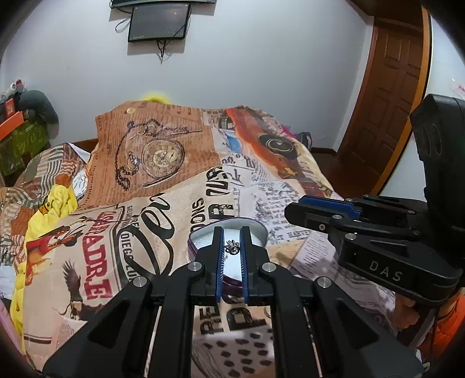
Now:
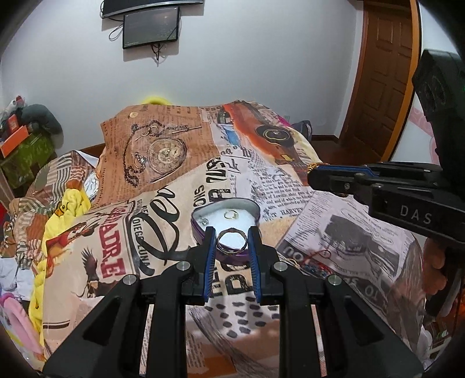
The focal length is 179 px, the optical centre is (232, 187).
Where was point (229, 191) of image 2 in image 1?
[231, 207]
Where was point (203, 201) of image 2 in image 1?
[202, 217]
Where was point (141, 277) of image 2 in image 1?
hidden
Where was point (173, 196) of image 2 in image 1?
[168, 208]
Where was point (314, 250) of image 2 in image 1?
hidden
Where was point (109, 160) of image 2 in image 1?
[101, 157]
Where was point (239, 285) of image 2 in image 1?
[243, 320]
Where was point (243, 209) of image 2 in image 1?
hidden
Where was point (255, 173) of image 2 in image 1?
[260, 187]
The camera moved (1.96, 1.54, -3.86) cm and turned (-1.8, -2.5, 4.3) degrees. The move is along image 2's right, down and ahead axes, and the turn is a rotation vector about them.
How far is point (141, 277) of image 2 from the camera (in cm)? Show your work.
Same point in image 1: hidden, so can't triangulate
Estimated depth ≈ 20.1 cm
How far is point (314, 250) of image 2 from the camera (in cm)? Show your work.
Same point in image 1: hidden, so can't triangulate
Estimated depth ≈ 23.3 cm
